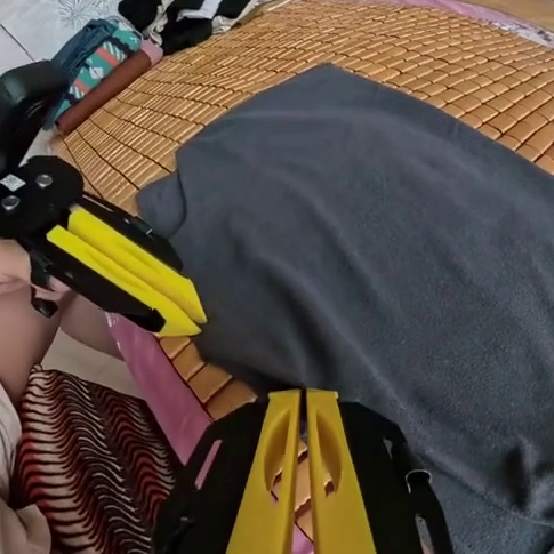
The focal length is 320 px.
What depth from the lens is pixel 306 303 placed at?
23.4 centimetres

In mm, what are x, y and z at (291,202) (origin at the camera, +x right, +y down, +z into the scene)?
(13, -69, 300)

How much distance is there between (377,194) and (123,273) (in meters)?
0.21

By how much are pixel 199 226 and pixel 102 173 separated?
0.30 meters

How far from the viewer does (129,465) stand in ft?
1.13

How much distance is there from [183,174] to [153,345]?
0.22 meters

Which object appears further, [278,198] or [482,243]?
[278,198]

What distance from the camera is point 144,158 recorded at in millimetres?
459

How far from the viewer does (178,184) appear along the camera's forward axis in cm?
37.9

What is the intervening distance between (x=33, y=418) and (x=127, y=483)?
14.4 cm

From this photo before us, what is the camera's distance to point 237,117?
0.42 metres

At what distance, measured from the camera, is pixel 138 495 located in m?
0.31

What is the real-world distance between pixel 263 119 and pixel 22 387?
1.491 feet

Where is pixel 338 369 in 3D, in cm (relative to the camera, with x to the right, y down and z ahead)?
(4.0, 5.8, 19.6)

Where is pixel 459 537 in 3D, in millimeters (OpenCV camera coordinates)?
(103, 135, 116)

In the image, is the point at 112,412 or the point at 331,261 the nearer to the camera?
the point at 331,261

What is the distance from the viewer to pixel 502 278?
197 mm

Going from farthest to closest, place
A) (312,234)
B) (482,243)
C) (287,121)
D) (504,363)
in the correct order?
(287,121) > (312,234) > (482,243) > (504,363)

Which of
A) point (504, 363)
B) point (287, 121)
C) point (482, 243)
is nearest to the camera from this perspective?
point (504, 363)

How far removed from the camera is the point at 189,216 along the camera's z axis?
337 mm

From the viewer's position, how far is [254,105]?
0.43 m

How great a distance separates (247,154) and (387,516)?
0.37 m

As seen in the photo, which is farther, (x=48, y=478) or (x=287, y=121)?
(x=287, y=121)
